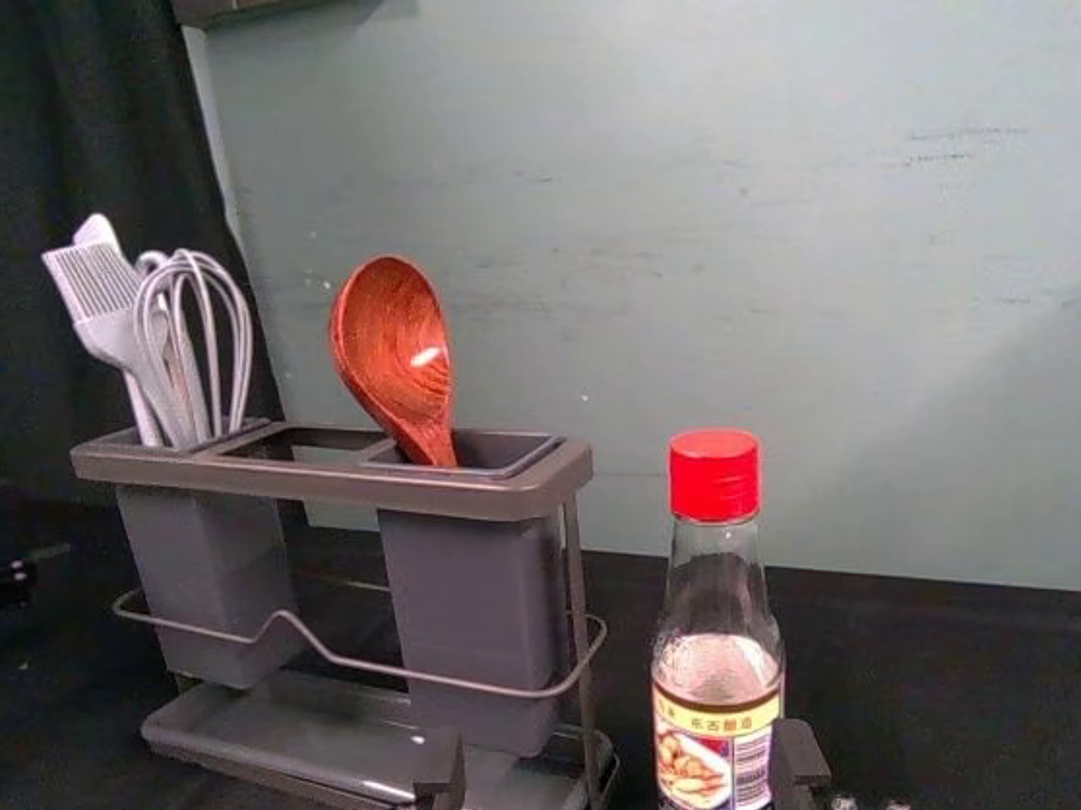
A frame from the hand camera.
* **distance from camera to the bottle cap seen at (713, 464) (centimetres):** 23.2
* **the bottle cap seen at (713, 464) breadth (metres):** 0.027
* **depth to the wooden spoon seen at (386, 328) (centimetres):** 29.7
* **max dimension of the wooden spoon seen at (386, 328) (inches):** 2.9
